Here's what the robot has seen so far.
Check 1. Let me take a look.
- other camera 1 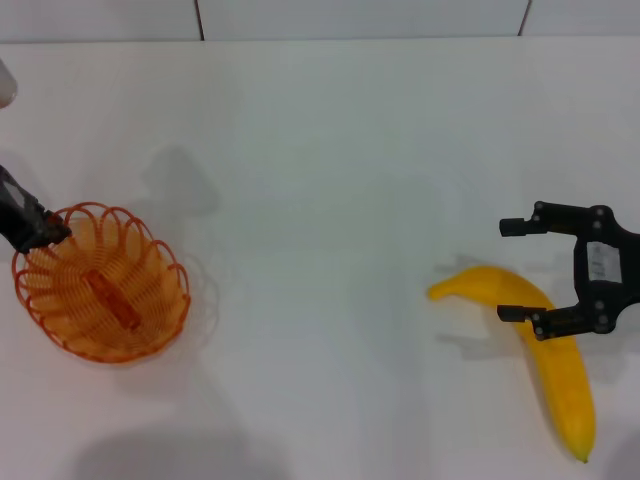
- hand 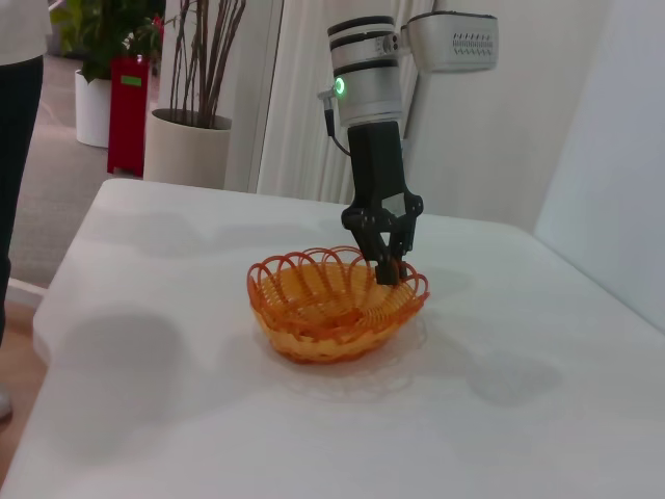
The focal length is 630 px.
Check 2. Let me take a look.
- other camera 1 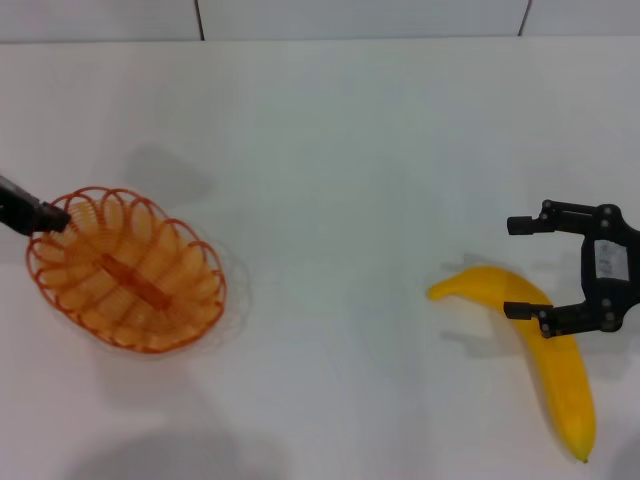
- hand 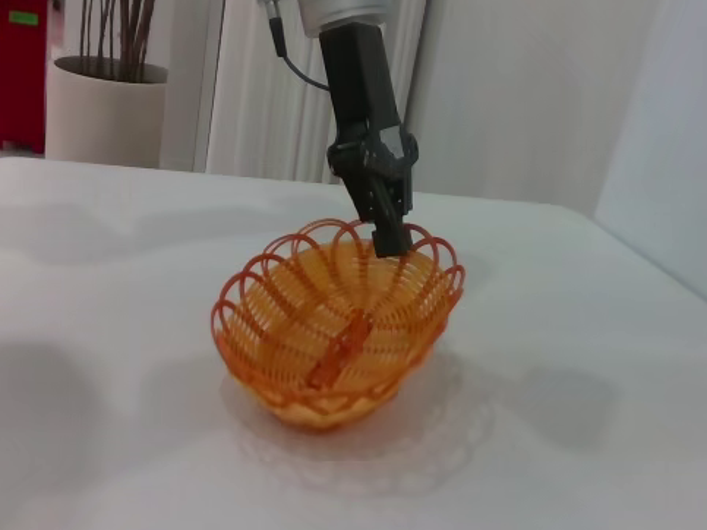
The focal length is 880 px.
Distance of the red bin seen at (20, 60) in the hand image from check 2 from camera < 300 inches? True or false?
True
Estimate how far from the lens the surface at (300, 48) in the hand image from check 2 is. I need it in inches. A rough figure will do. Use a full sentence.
The surface at (300, 48) in the hand image from check 2 is at a depth of 70 inches.
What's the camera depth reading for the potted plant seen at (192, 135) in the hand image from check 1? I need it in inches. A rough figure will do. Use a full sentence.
Along the camera's viewing axis, the potted plant seen at (192, 135) in the hand image from check 1 is 97 inches out.
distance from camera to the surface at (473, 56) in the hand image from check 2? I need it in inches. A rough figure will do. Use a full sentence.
The camera sees the surface at (473, 56) in the hand image from check 2 at a depth of 64 inches.
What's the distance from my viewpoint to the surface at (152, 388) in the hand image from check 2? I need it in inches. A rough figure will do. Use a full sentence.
Seen from the camera, the surface at (152, 388) in the hand image from check 2 lies at a depth of 19 inches.
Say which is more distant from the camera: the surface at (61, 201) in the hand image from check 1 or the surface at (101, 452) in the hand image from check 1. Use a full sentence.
Comparing the surface at (61, 201) in the hand image from check 1 with the surface at (101, 452) in the hand image from check 1, the object at greater depth is the surface at (61, 201) in the hand image from check 1.
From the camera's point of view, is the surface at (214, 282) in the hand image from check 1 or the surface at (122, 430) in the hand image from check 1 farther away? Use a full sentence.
Of the surface at (122, 430) in the hand image from check 1 and the surface at (214, 282) in the hand image from check 1, the camera is farther from the surface at (214, 282) in the hand image from check 1.
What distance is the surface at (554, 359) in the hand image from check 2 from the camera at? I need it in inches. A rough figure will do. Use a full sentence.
Measured from the camera, the surface at (554, 359) in the hand image from check 2 is 24 inches away.
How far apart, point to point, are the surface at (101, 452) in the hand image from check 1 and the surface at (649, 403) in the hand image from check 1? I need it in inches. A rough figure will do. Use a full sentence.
The actual distance between the surface at (101, 452) in the hand image from check 1 and the surface at (649, 403) in the hand image from check 1 is close to 17 inches.
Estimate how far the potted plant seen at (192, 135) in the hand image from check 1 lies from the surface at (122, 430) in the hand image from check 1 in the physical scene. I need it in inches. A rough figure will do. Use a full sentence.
The distance from the surface at (122, 430) in the hand image from check 1 to the potted plant seen at (192, 135) in the hand image from check 1 is 87 inches.
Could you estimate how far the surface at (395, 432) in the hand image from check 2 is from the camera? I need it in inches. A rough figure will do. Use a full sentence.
The distance from the camera to the surface at (395, 432) in the hand image from check 2 is 19 inches.
